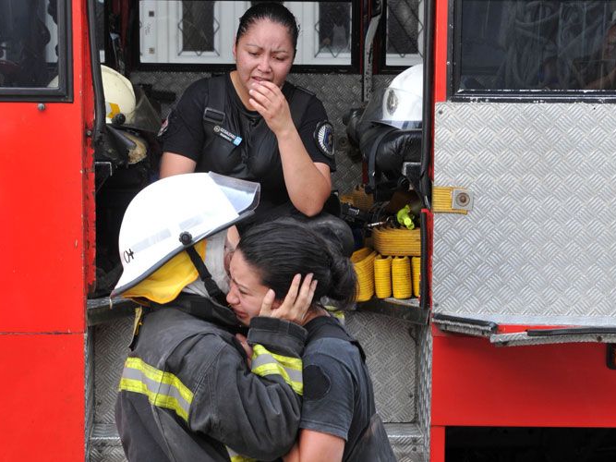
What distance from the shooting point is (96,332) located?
6.61m

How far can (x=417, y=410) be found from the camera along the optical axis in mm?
6860

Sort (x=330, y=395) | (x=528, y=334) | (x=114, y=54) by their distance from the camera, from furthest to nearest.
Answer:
1. (x=114, y=54)
2. (x=528, y=334)
3. (x=330, y=395)

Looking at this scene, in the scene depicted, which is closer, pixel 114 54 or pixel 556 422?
pixel 556 422

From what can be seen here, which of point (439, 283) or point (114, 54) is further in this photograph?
point (114, 54)

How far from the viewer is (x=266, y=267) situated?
12.6 feet

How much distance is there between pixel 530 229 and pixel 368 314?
113 centimetres

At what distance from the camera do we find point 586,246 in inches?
241

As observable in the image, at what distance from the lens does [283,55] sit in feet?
21.9

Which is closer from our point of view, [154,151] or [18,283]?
[18,283]

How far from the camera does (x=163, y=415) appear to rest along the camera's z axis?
3752mm

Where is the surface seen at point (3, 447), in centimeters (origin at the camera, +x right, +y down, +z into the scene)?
(-99, 70, 614)

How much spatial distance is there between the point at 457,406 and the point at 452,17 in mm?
1304

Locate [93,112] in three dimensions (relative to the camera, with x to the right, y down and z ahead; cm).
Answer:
(-69, -38, 615)

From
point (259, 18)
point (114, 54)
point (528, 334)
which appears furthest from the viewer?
point (114, 54)

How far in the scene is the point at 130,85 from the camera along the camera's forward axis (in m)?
7.95

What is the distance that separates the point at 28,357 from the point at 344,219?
7.05 ft

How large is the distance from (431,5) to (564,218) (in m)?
0.81

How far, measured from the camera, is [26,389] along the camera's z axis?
612cm

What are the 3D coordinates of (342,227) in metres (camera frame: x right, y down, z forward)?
(0.12, -0.01, 6.73)

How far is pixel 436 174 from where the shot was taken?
6075mm

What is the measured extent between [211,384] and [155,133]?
4232 millimetres

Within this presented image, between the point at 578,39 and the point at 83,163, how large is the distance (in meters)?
1.62
